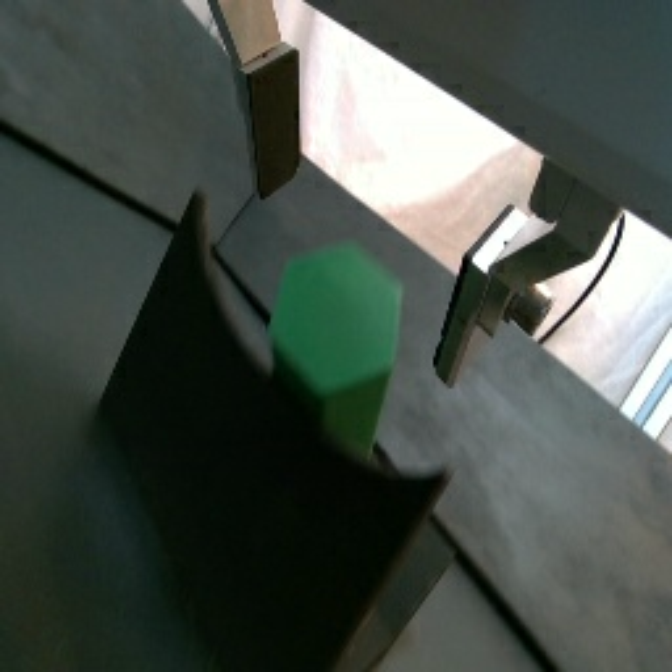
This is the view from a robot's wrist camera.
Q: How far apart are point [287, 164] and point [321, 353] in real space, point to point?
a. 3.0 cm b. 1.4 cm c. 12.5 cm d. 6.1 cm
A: d
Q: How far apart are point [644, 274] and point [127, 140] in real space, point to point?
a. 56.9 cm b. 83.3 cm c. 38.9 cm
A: a
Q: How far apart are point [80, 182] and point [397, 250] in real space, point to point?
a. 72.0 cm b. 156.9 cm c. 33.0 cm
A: c
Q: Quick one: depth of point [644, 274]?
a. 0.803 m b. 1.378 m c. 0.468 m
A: c
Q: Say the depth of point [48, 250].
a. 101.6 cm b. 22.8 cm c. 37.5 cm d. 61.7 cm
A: b
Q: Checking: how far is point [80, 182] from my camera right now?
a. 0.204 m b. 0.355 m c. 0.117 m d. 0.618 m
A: b
